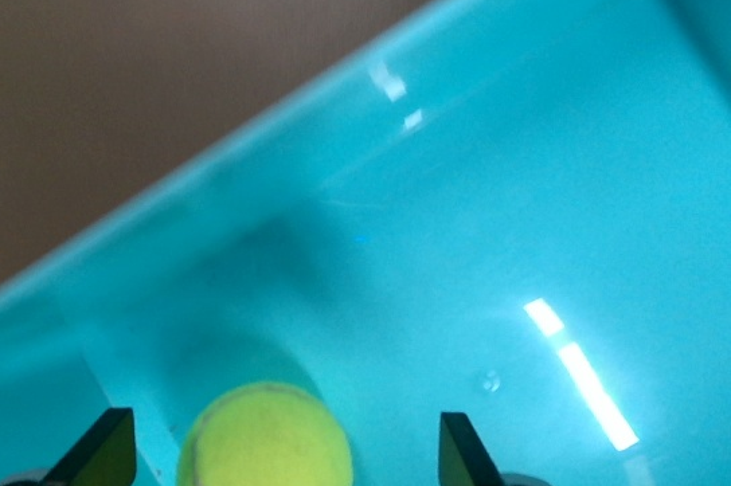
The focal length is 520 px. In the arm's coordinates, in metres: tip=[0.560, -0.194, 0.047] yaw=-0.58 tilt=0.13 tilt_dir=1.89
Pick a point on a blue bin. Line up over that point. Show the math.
Blue bin: at (491, 222)
Spot straight below the gripper: (305, 389)
Error right in the image ≈ 0.074 m
Error up in the image ≈ 0.062 m
Image right, in the arm's axes = (cos(yaw), sin(yaw)) = (cos(-0.58), sin(-0.58)) = (0.836, -0.548)
Image up, in the arm's axes = (-sin(yaw), cos(yaw)) = (0.548, 0.836)
Move = error right · image right + error up · image up = 0.074 · (0.836, -0.548) + 0.062 · (0.548, 0.836) = (0.096, 0.011) m
New position = tip + move = (0.560, -0.194) + (0.096, 0.011) = (0.656, -0.183) m
Distance to move = √(0.096² + 0.011²) = 0.097 m
Already lined up (within 0.02 m)? 0.097 ≥ 0.02, so no
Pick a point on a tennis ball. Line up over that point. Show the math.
Tennis ball: at (264, 477)
Spot straight below the gripper: (305, 389)
Error right in the image ≈ -0.011 m
Error up in the image ≈ -0.020 m
Image right, in the arm's axes = (cos(yaw), sin(yaw)) = (cos(-0.58), sin(-0.58)) = (0.836, -0.548)
Image up, in the arm's axes = (-sin(yaw), cos(yaw)) = (0.548, 0.836)
Move = error right · image right + error up · image up = -0.011 · (0.836, -0.548) + (-0.020) · (0.548, 0.836) = (-0.020, -0.011) m
New position = tip + move = (0.560, -0.194) + (-0.020, -0.011) = (0.540, -0.205) m
Distance to move = √((-0.020)² + (-0.011)²) = 0.023 m
Already lined up (within 0.02 m)? 0.023 ≥ 0.02, so no
